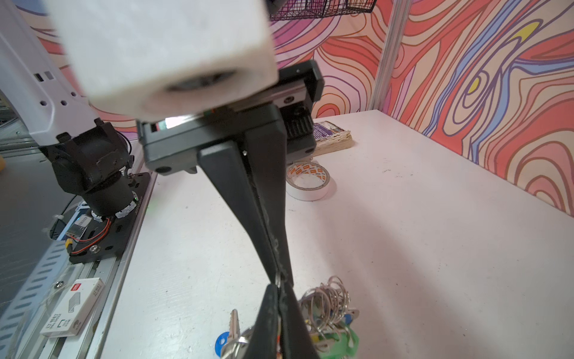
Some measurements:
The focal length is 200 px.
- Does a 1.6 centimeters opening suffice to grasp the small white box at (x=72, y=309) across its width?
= No
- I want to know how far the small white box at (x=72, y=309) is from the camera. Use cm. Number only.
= 23.5
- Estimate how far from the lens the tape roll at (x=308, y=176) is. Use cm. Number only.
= 41.9
